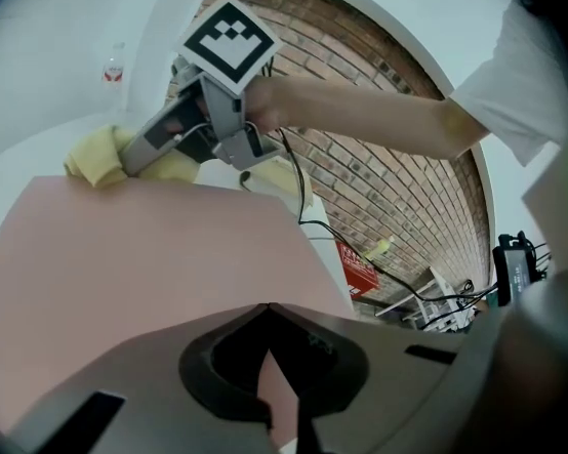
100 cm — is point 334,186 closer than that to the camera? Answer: Yes.
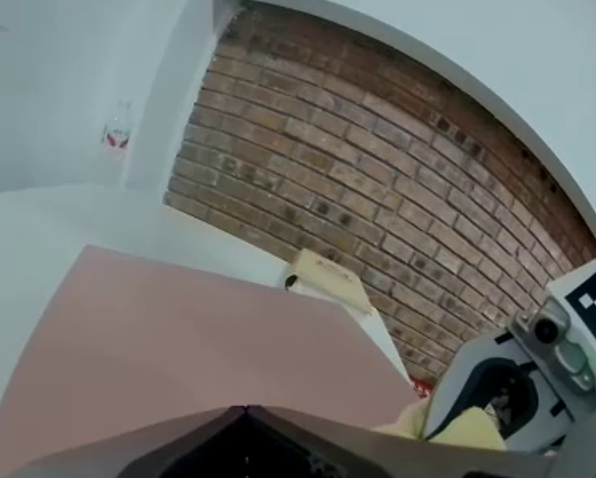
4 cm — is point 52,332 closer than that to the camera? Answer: No.
